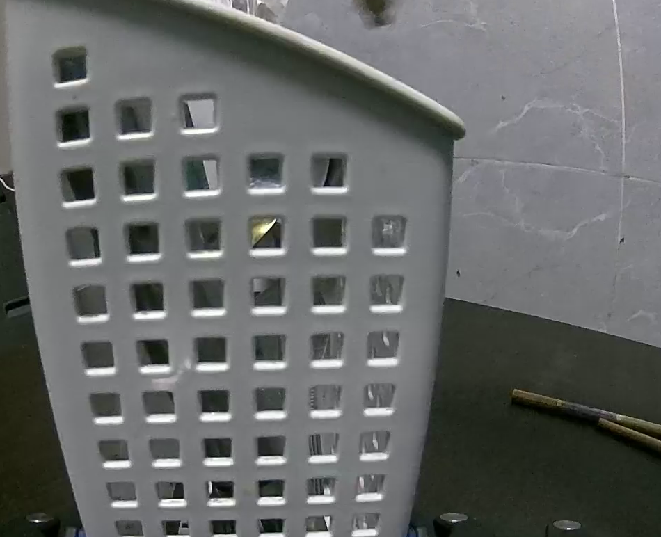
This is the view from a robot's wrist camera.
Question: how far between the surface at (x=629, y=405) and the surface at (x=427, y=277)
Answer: 29.2 centimeters

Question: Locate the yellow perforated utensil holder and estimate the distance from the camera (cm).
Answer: not found

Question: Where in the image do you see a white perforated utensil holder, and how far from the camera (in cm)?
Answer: (x=234, y=277), 7.5 centimeters

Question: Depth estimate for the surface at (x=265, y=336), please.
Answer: 7.9 centimeters

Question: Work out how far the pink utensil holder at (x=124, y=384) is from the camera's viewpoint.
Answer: no pink utensil holder in view

